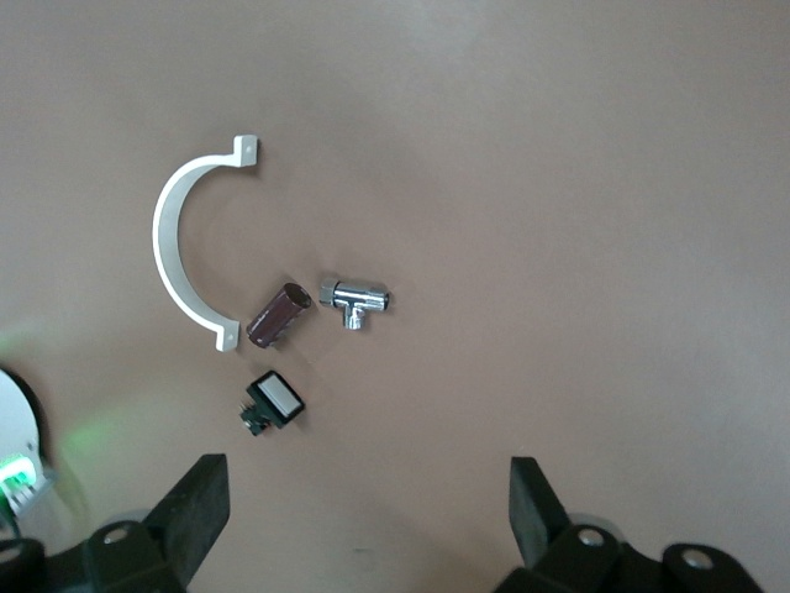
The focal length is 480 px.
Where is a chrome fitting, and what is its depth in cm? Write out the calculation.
Position in the image: (358, 299)
Opposite edges: (349, 327), (356, 285)
Size in the image = √((356 − 349)² + (327 − 285)²) = 43 px
Real size ≈ 3.7 cm
Depth = focal length × real size ÷ size in the image = 480 × 3.7 ÷ 43 = 41.3 cm
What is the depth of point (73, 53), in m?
0.460
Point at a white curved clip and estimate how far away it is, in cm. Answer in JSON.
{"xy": [179, 184], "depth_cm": 43.7}
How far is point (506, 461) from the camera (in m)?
0.414
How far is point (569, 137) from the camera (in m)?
0.349
